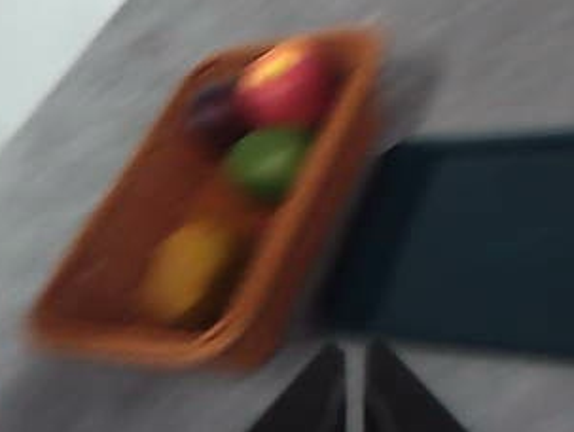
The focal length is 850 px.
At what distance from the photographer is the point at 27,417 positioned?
2.045ft

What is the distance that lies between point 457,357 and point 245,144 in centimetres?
21.9

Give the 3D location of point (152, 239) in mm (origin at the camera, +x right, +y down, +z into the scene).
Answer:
(-100, 17, 652)

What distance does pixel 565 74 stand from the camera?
1.859 ft

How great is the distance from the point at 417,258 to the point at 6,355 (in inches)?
13.65

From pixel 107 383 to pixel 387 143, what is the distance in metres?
0.26

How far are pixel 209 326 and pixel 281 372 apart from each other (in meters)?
0.06

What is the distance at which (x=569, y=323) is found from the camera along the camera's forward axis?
0.44 m

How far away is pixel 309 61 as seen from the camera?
1.991 ft

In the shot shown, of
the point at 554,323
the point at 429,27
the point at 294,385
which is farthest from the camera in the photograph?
the point at 429,27

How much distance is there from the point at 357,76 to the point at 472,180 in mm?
108

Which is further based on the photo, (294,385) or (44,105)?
(44,105)

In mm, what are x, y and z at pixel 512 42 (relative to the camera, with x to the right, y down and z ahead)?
(168, -129, 620)

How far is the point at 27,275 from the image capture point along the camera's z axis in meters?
0.75

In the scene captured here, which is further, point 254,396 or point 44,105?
point 44,105

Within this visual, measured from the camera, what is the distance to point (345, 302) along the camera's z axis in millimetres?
532

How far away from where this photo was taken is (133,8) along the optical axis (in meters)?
1.04

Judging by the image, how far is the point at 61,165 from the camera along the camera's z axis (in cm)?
85.9

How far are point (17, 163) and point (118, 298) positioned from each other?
34.3 cm

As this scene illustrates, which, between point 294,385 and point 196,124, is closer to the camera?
point 294,385

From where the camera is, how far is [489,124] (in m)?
0.57

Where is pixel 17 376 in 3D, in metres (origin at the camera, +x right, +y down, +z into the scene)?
(-0.198, 0.118, 0.662)

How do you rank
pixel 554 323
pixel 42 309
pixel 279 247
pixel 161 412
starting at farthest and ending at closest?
pixel 42 309 > pixel 161 412 > pixel 279 247 > pixel 554 323
